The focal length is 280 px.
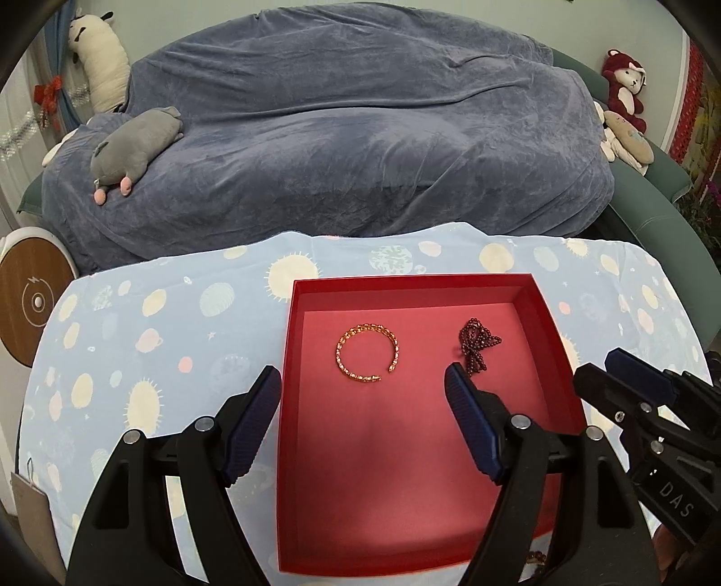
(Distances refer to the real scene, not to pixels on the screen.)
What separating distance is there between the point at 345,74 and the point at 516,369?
1060 mm

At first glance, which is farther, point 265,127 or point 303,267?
point 265,127

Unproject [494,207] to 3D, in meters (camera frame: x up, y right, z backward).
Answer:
(0.266, 0.416, -0.767)

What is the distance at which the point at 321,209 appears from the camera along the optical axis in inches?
28.38

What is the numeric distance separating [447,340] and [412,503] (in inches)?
6.17

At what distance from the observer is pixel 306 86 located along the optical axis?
0.803 metres

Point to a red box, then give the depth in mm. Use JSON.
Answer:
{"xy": [547, 342], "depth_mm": 221}

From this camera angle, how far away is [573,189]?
2.376ft

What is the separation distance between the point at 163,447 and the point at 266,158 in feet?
2.395

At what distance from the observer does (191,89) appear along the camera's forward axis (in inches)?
30.50

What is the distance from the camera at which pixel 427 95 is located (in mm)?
838

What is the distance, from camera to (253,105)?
828 millimetres

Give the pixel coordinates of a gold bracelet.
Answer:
[367,358]

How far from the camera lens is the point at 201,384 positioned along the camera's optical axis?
9.03 inches

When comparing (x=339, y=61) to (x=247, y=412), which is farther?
(x=339, y=61)

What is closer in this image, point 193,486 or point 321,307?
point 193,486

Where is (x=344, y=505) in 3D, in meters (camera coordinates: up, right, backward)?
(-0.165, -0.013, -0.169)

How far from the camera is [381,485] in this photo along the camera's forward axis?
0.180 m

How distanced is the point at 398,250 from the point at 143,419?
353 mm
